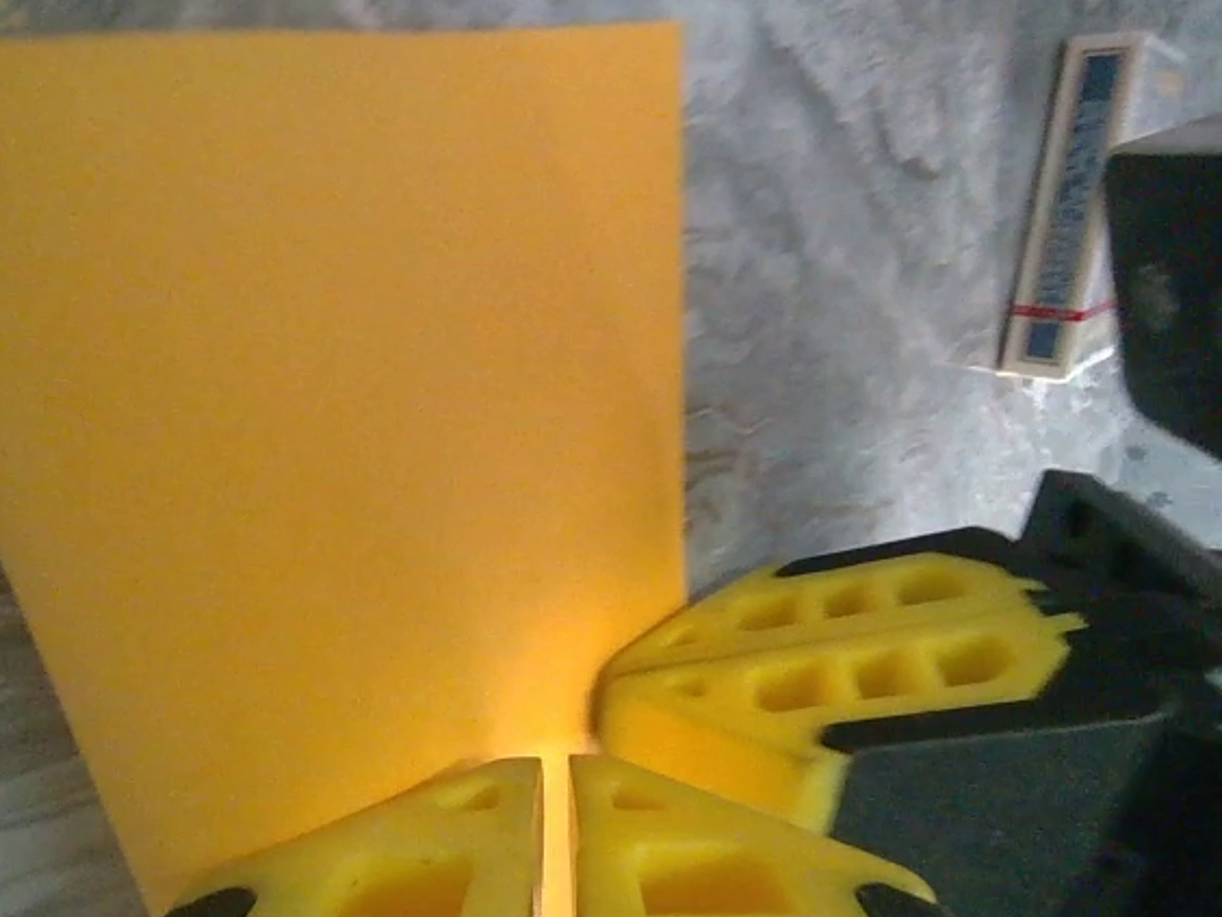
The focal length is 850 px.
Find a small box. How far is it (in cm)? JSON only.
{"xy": [1123, 81], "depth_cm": 21.2}
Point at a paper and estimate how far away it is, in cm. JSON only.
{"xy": [295, 319], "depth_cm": 7.7}
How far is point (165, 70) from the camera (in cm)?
6.4
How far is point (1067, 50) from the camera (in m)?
0.218
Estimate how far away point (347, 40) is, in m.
0.075
